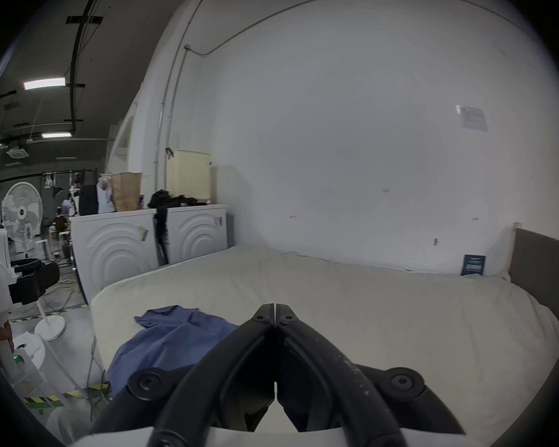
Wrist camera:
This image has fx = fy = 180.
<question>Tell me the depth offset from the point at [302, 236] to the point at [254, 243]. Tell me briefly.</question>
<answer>The point at [254, 243] is 0.26 m farther back.</answer>
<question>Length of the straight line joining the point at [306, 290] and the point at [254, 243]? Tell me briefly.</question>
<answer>Roughly 0.92 m in a straight line.</answer>
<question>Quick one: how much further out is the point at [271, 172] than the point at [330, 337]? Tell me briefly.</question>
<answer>Something like 0.98 m.</answer>
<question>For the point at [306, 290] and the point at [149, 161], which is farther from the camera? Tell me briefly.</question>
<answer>The point at [149, 161] is further.</answer>
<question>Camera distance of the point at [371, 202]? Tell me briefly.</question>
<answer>About 1.02 m.</answer>
